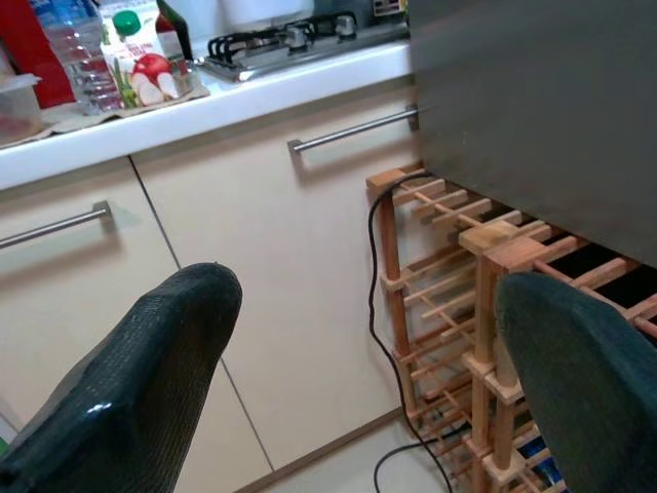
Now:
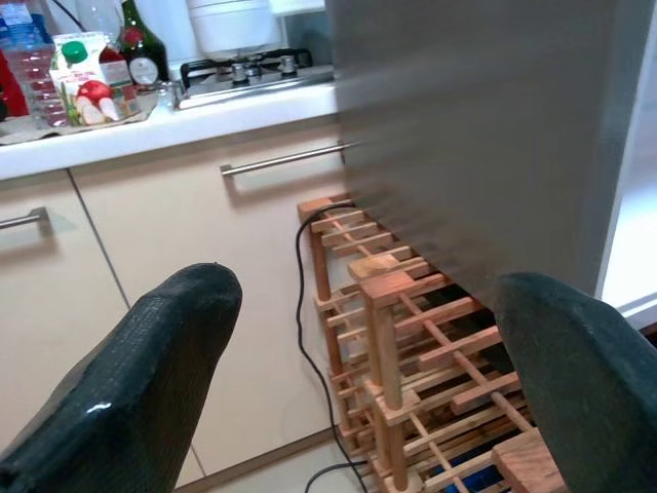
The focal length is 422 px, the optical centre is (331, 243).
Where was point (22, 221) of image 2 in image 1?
[84, 218]
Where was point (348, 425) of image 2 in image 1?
[413, 406]
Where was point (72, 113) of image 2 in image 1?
[127, 93]
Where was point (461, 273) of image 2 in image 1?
[605, 233]
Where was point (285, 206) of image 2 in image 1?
[353, 182]
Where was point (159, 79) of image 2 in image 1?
[186, 58]
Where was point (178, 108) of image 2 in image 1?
[238, 80]
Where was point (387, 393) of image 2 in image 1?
[501, 370]
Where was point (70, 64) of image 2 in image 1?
[123, 37]
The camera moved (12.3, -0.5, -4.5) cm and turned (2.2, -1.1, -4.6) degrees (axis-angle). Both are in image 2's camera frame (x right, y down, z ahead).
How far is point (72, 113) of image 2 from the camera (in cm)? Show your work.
Same point in image 1: (127, 93)
Lens distortion: small
Without the rotation = (127, 93) rotated by (-2.2, 1.1, 4.6) degrees = (151, 97)
Disparity in x = 151 - 72 = 79 px
Pixels from centre = 151 - 331 = -180 px
Depth = (focal length · move right - pixels from centre · move ahead) / disparity = (422 · 12.3 - (-180) · (-4.5)) / 79 = (5190.6 - 810) / 79 = 4380.6 / 79 = 55.5 cm
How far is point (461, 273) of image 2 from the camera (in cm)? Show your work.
Same point in image 1: (605, 233)
Lens distortion: small
Without the rotation = (605, 233) rotated by (-2.2, 1.1, 4.6) degrees = (616, 272)
Disparity in x = 616 - 461 = 155 px
Pixels from centre = 616 - 331 = 285 px
Depth = (focal length · move right - pixels from centre · move ahead) / disparity = (422 · 12.3 - 285 · (-4.5)) / 155 = (5190.6 - (-1282.5)) / 155 = 6473.1 / 155 = 41.8 cm
